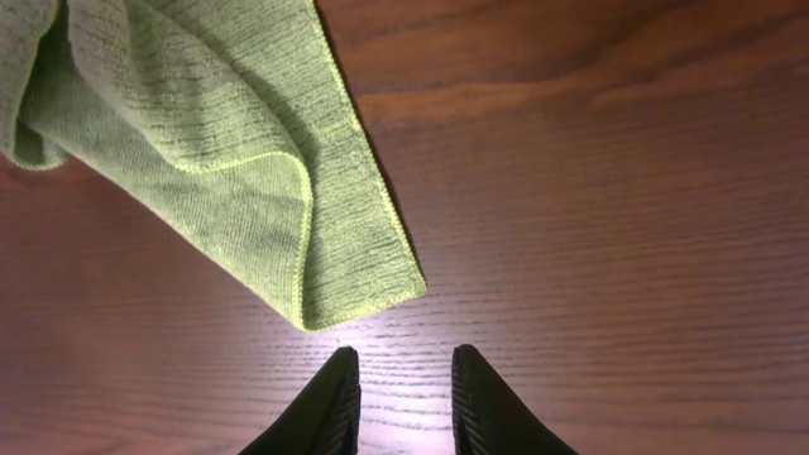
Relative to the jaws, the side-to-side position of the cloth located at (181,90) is 11.8 centimeters to the left.
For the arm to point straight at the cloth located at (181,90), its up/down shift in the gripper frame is 4.7 centimeters up.
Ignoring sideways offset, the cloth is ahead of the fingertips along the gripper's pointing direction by 15.6 centimeters.
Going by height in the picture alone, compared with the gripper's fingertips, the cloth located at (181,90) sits higher.
